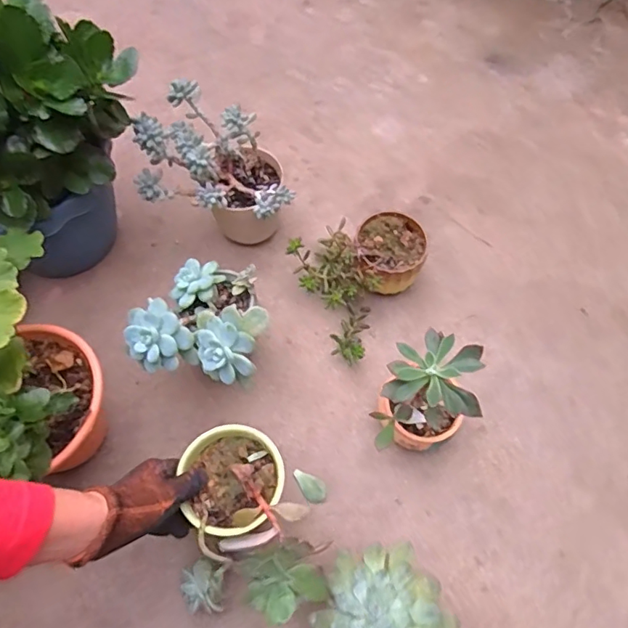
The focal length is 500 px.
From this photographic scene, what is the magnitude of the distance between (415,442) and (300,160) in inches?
19.75

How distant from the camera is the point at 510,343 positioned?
0.698 metres

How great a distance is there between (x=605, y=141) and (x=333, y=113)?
0.481m

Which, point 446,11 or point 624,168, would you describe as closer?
point 624,168

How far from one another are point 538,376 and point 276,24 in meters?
0.833

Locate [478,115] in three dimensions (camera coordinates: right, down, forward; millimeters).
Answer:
(290, -351, 885)

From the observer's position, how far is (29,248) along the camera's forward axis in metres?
0.520

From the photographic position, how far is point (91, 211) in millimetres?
630

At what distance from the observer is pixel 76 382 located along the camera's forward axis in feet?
1.861

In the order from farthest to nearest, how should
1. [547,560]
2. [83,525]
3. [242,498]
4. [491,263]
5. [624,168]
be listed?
[624,168]
[491,263]
[547,560]
[242,498]
[83,525]

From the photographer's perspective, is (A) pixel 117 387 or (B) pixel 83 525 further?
(A) pixel 117 387

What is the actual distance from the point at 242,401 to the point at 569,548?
16.87 inches

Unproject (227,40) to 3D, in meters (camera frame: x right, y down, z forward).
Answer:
(-0.166, -0.527, 0.968)

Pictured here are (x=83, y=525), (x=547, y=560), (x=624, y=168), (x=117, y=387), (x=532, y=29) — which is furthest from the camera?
(x=532, y=29)

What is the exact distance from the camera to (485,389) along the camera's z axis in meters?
0.679

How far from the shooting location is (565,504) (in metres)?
0.588

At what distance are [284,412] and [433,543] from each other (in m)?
0.235

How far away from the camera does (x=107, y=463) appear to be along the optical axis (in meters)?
0.617

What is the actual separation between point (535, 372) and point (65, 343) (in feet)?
1.949

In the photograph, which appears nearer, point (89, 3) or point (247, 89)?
point (247, 89)

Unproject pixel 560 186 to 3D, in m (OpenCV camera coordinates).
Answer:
(0.408, -0.210, 0.824)

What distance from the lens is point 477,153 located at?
854 millimetres

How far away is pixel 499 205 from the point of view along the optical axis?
81.3 centimetres
